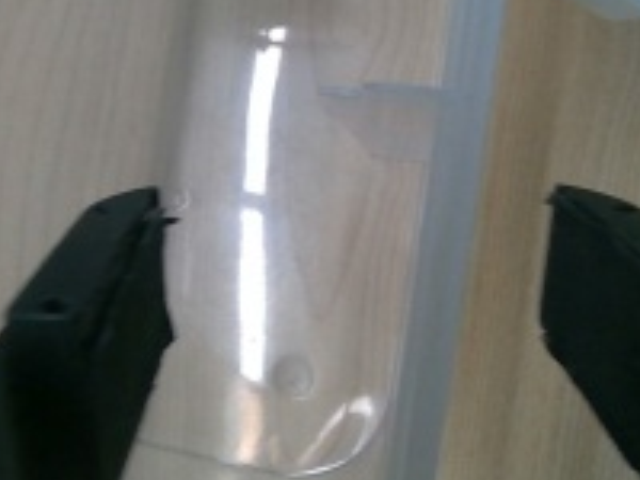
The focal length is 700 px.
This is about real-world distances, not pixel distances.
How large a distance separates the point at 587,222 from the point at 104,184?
0.150 meters

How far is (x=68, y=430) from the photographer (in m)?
0.070

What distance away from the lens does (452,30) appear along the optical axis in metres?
0.189

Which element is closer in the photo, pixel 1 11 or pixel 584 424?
pixel 584 424

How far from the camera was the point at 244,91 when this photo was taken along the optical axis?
0.197 m

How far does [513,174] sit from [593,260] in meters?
0.099

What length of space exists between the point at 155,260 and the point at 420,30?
126 millimetres

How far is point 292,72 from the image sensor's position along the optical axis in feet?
0.641

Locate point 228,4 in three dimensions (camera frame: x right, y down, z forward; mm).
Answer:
(-27, -69, 197)

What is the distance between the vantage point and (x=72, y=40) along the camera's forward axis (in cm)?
20.4

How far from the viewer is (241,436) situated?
0.656 feet

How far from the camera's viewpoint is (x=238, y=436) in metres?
0.200

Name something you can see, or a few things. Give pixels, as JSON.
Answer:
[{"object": "clear wall", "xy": [443, 296]}]

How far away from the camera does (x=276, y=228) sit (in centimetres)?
19.7

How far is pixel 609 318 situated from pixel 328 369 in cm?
11.6

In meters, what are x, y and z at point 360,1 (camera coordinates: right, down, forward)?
(0.011, -0.067, 0.192)
